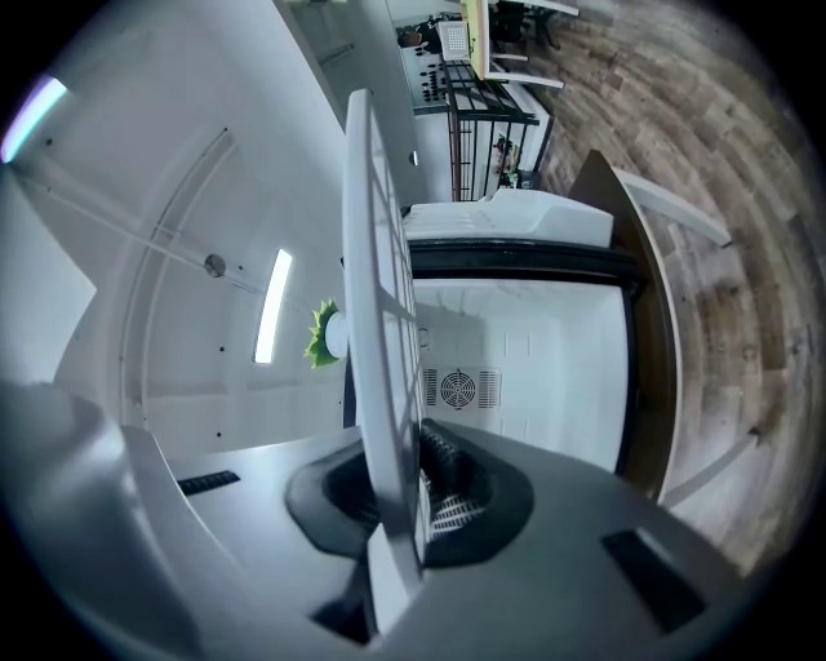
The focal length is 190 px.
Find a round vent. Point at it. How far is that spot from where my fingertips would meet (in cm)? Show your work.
Where the fingertips would meet: pixel (402, 416), depth ≈ 10.7 cm
Round vent: pixel (457, 389), depth ≈ 43.9 cm
Ahead = object depth - fingertip depth = 43.9 - 10.7 = 33.2 cm
Right of the fingertips ≈ 10.9 cm
Down from the fingertips ≈ 9.7 cm
Straight-line distance = √(ahead² + right² + down²) = √(33.2² + 10.9² + 9.7²) = 36.3 cm
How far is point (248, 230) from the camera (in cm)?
197.8
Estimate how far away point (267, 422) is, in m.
2.347
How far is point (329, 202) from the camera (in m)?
2.622
